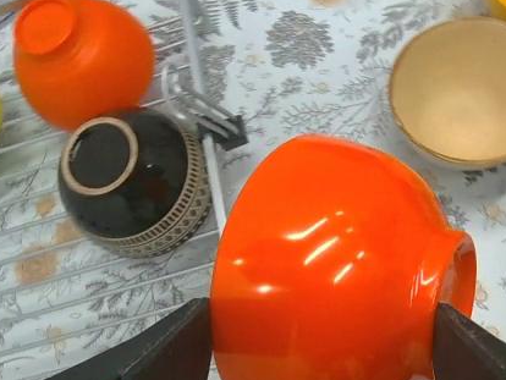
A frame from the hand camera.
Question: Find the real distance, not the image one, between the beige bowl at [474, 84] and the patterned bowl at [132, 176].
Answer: Around 26.2cm.

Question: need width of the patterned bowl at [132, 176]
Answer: About 9.4cm, judging by the image.

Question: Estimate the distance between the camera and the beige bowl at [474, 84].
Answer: Looks like 37.2cm.

